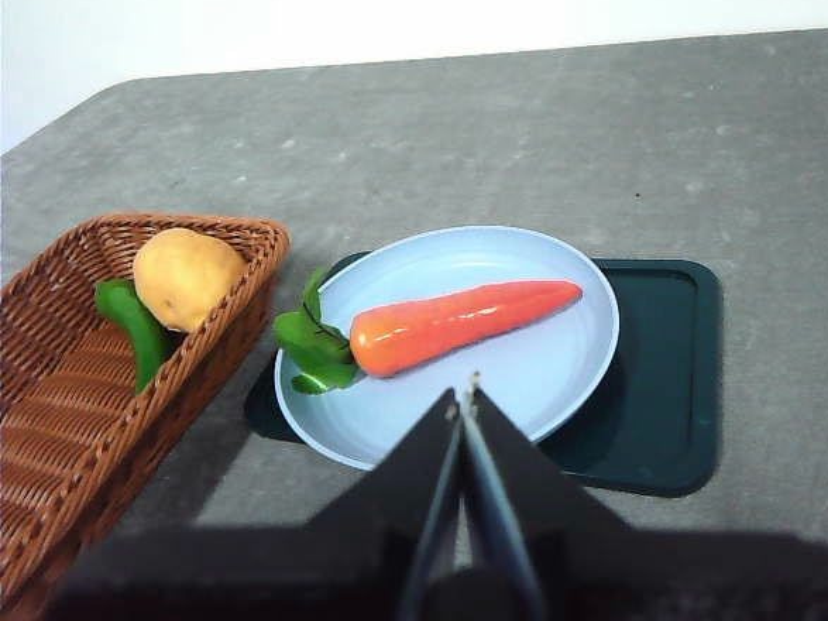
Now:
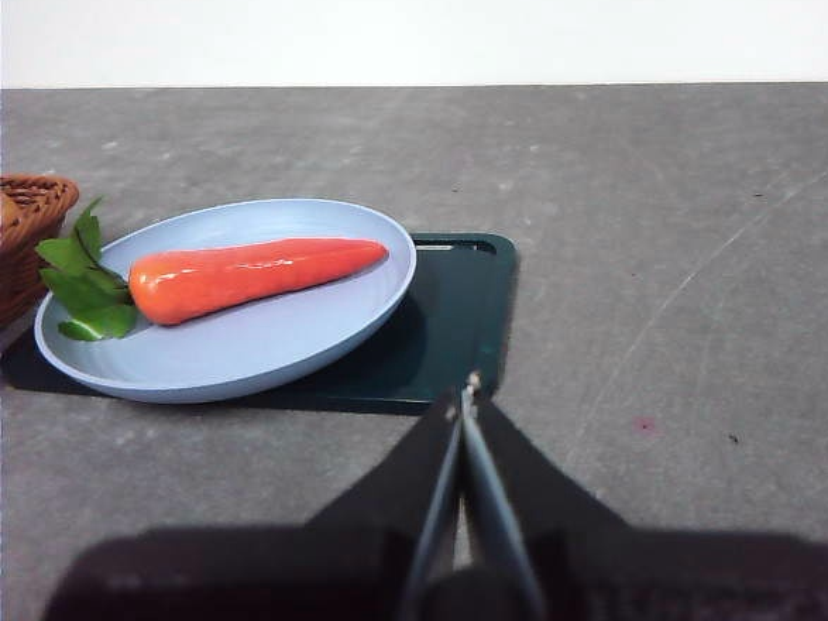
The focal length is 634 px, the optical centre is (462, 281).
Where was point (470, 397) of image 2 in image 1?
on the gripper
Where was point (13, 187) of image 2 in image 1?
[228, 230]
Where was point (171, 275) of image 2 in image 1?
[386, 336]
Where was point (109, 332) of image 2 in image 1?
[334, 384]
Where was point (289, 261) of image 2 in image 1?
[489, 310]
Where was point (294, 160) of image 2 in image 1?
[463, 157]
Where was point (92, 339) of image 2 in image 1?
[320, 391]
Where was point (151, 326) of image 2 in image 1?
[368, 376]
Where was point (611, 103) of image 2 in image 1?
[809, 59]
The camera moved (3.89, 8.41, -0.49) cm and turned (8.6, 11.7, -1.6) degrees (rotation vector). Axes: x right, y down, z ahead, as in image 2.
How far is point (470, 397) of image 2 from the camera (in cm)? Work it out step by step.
Match in image 1: it moves with the camera, so can't triangulate
Estimated depth ≈ 12.2 cm
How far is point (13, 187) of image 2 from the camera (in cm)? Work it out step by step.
Match in image 1: (228, 230)
Lens distortion: small
Without the rotation = (228, 230) rotated by (-8.6, -11.7, 1.6) degrees = (67, 316)
Disparity in y = 316 - 187 = 129 px
Pixels from centre = 316 - 281 = 35 px
Depth = (focal length · move down - pixels from centre · move ahead) / disparity = (634 · 8.41 - 35 · (-0.49)) / 129 = (5331.94 - (-17.15)) / 129 = 5349.09 / 129 = 41.5 cm
